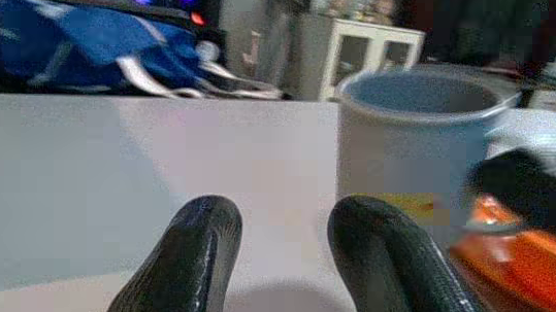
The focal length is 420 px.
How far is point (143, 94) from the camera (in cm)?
77.6
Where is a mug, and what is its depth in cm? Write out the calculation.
Position in the image: (418, 127)
Endpoints: (339, 162), (485, 155)
Span in the image = sqrt((485 - 339)^2 + (162 - 155)^2) = 146 px
True span ≈ 7.3 cm
Distance from the camera = focal length * true span / span in the image = 420 * 7.3 / 146 = 21.0 cm
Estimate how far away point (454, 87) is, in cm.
23.8
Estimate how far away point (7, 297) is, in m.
0.232
